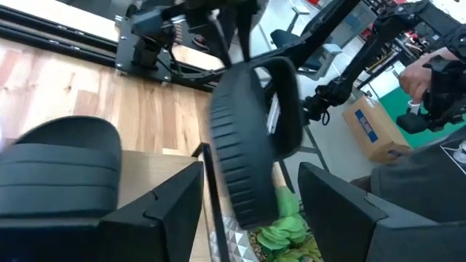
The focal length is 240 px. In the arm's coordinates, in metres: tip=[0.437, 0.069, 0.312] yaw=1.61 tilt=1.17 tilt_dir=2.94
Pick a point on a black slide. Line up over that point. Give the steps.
Black slide: pixel (60, 163)
Spot straight below the gripper: below the picture
Error right in the picture ≈ -0.103 m
Error up in the picture ≈ 0.049 m
Picture right, in the arm's axes = (cos(yaw), sin(yaw)) = (cos(1.61), sin(1.61)) = (-0.039, 0.999)
Picture up, in the arm's axes = (-sin(yaw), cos(yaw)) = (-0.999, -0.039)
Move = error right · picture right + error up · picture up = -0.103 · (-0.039, 0.999) + 0.049 · (-0.999, -0.039) = (-0.045, -0.105) m
Target = tip + move = (0.437, 0.069) + (-0.045, -0.105) = (0.392, -0.036) m
Length of the move = √((-0.045)² + (-0.105)²) = 0.114 m
Lined up before moving (within 0.02 m)? 0.114 ≥ 0.02, so no
